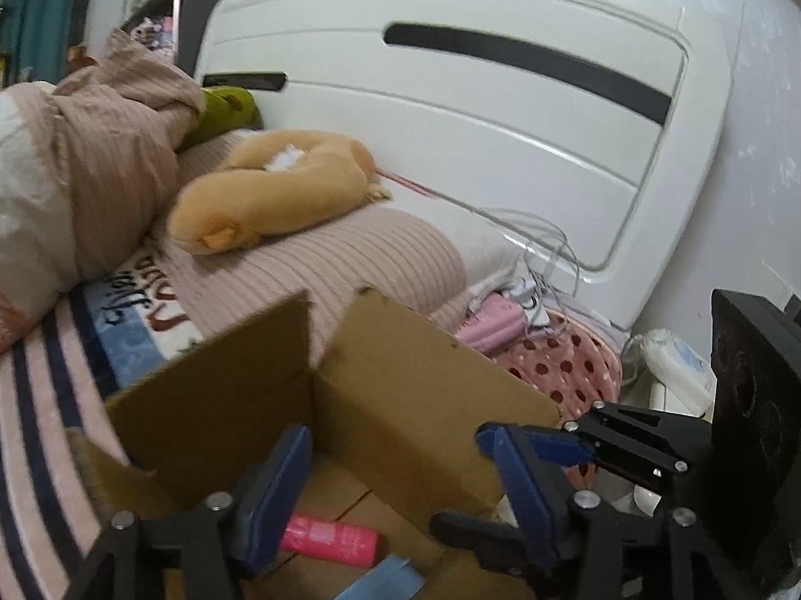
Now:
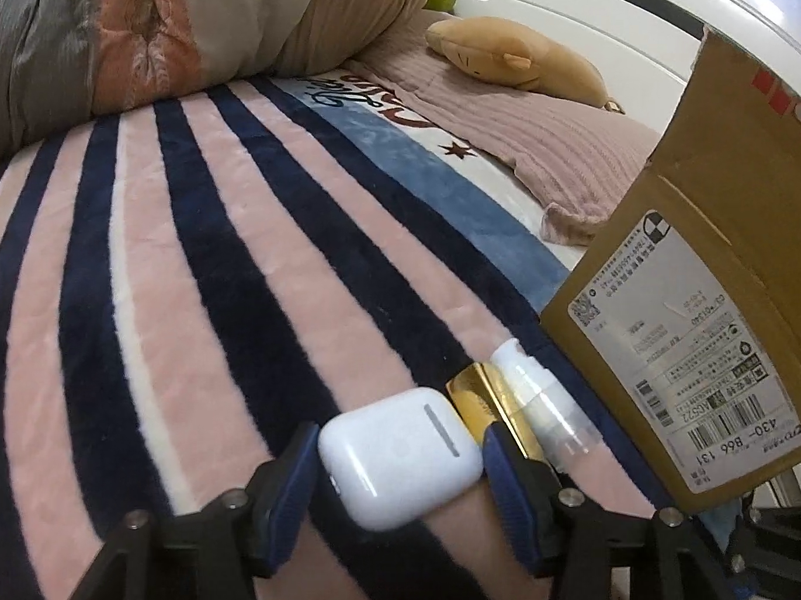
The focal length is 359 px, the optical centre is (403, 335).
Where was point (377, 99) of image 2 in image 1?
[151, 295]
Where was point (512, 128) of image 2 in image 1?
[221, 317]
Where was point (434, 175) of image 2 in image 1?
hidden
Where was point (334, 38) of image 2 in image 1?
[112, 240]
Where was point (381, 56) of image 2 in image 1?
[160, 231]
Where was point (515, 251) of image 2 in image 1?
hidden
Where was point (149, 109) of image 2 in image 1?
[9, 357]
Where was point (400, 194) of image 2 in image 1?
hidden
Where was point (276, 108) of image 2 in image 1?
[78, 344]
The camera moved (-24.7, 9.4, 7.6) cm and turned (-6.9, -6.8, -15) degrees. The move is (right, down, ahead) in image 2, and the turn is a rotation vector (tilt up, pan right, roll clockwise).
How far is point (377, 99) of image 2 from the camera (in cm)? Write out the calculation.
In image 1: (151, 295)
Lens distortion: too large to triangulate
Depth by eye ≈ 37.0 cm
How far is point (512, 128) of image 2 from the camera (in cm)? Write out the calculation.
In image 1: (221, 317)
Lens distortion: too large to triangulate
Depth by eye ≈ 29.8 cm
